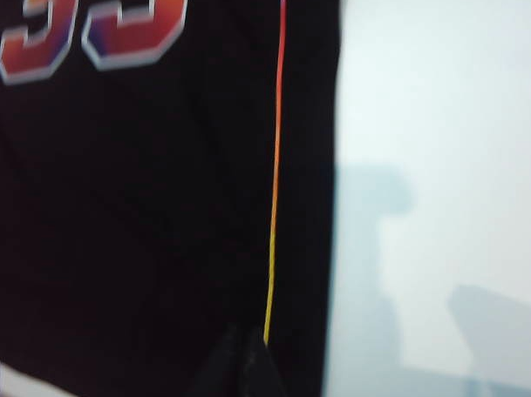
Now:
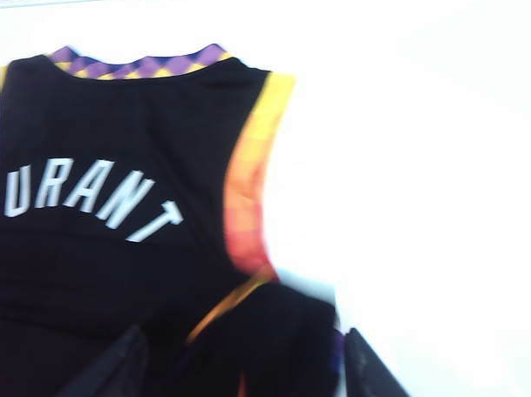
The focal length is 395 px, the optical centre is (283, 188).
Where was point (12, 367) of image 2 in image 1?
[75, 112]
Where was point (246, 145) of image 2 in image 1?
out of view
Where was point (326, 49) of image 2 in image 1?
out of view
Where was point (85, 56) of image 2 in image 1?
out of view
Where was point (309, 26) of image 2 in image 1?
out of view
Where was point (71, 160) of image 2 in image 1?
out of view
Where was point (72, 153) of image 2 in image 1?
out of view
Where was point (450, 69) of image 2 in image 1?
out of view
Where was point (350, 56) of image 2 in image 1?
out of view
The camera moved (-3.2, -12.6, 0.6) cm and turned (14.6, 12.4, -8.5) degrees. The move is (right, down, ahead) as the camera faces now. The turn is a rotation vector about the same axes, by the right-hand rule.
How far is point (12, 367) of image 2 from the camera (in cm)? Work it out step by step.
In image 1: (75, 112)
Lens distortion: small
Corrected for the turn = (75, 112) rotated by (-14.6, -12.4, 8.5) degrees = (-33, 170)
Shift in y = 170 − 367 = -197 px
Pixels from centre = 170 − 188 = -18 px
Depth = (focal length × move down − pixels from centre × move ahead) ÷ shift = (395 × (-12.6) − (-18) × 0.6) ÷ (-197) = (-4977 − (-10.8)) ÷ (-197) = -4966.2 ÷ (-197) = 25.2 cm
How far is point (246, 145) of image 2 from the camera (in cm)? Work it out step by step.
In image 1: out of view, so can't triangulate
Depth ≈ 28.7 cm
